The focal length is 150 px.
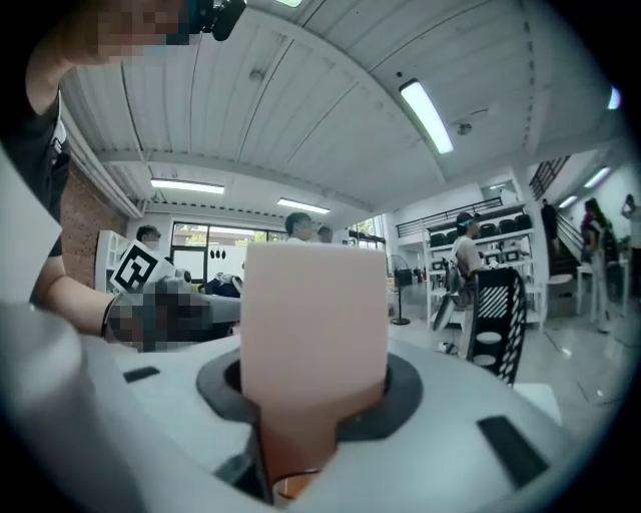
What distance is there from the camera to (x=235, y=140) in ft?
5.189

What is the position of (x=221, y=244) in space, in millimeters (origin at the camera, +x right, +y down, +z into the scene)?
(-2386, -302, 3667)

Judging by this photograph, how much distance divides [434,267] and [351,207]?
7.670ft

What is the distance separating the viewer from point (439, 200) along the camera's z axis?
493.4 centimetres

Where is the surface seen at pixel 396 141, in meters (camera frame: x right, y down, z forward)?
(1.190, -1.621, 1.674)

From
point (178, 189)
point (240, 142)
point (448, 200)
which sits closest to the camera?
point (240, 142)

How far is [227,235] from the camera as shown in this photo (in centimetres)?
376.3

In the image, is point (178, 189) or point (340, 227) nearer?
point (178, 189)

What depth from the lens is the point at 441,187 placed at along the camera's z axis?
2404mm

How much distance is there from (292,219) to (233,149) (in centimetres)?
158.3

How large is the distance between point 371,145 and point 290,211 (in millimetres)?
2662

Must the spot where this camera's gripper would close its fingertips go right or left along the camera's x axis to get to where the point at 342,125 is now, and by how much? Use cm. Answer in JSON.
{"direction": "right", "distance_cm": 37.7}

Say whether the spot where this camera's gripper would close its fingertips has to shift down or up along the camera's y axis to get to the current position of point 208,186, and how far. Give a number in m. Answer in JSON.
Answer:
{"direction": "up", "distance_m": 1.099}

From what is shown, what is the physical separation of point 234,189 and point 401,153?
10.069 ft

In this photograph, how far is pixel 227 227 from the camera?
148.34 inches

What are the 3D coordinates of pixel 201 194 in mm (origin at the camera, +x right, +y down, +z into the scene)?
(-2327, -1302, 2660)

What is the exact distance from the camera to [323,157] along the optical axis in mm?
2097

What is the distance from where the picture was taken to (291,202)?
2.772 m

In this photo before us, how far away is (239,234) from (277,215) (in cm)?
120.3

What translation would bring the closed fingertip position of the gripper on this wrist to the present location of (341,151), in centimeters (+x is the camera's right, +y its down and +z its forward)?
(43.9, -160.6, 185.8)

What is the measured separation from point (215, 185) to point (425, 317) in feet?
15.229

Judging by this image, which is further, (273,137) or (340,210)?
(340,210)

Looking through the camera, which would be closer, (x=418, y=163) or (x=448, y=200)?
(x=418, y=163)

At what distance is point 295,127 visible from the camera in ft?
4.992

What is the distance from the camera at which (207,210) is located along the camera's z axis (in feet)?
10.529

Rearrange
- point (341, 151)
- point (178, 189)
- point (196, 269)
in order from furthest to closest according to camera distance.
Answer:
1. point (196, 269)
2. point (178, 189)
3. point (341, 151)

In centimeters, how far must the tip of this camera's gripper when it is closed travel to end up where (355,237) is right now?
618.3
